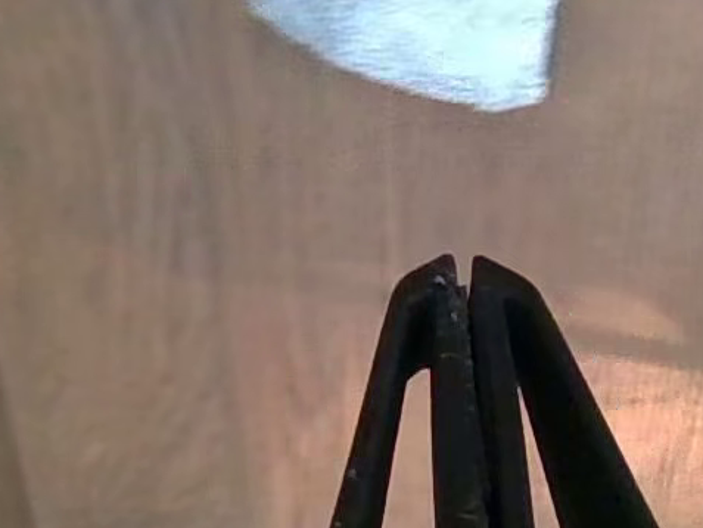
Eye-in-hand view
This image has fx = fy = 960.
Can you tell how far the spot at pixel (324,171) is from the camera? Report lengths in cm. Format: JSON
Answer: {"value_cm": 42.9}
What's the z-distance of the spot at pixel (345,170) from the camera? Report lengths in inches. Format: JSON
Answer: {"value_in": 16.8}
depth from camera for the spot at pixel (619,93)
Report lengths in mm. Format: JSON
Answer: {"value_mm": 399}
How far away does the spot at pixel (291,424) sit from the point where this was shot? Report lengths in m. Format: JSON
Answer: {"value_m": 0.483}
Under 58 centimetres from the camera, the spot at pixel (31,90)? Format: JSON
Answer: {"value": true}
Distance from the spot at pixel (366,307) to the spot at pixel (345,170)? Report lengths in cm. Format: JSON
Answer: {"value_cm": 6.7}
